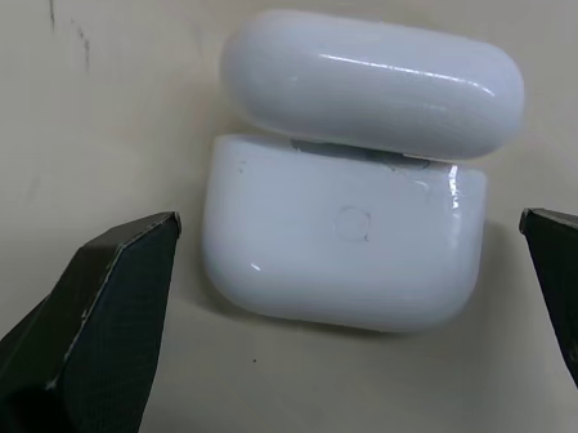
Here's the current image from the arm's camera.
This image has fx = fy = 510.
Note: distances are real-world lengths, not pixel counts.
The distance of pixel 487,53 from pixel 236,317 is about 2.6 inches.
The camera sees pixel 322,406 at a depth of 3.8 inches.
The range from the camera to pixel 384,360 is 3.8 inches.
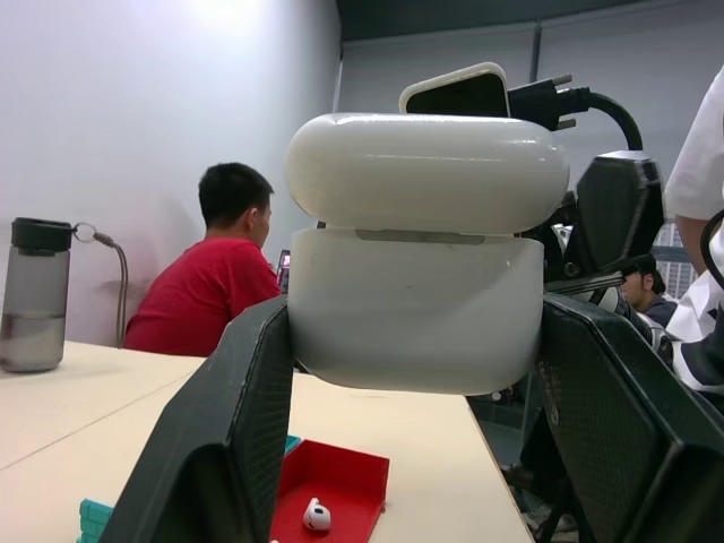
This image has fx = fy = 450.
The distance of pixel 570,263 from pixel 227,399 is about 7.2 inches.
The camera sees pixel 570,263 at a depth of 8.1 inches.
The range from the camera to pixel 373,329 is 3.4 inches.
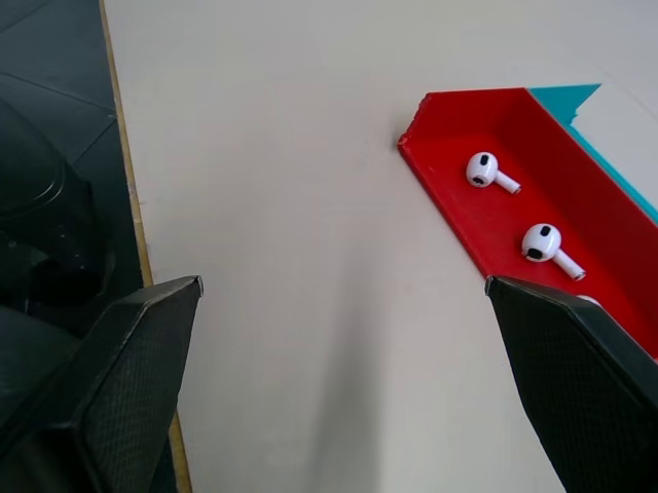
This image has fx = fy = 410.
The distance of pixel 321,439 from pixel 582,359 is about 4.1 inches.
The camera sees pixel 321,439 at a depth of 5.7 inches.
The range from the camera to pixel 652,361 is 2.4 inches.
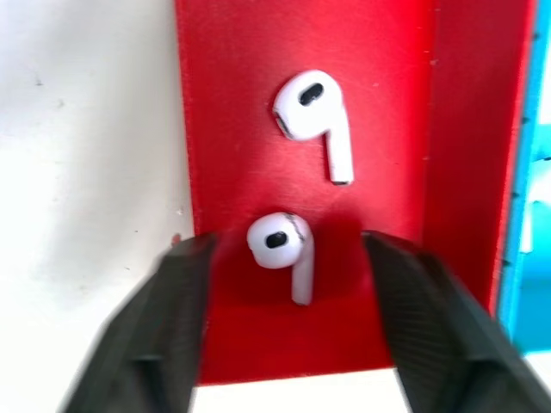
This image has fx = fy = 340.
The distance of pixel 497,170 from pixel 292,291 is about 2.7 inches.
The camera sees pixel 49,21 at a depth of 3.9 inches.
The range from the camera to pixel 424,153 is 4.5 inches.
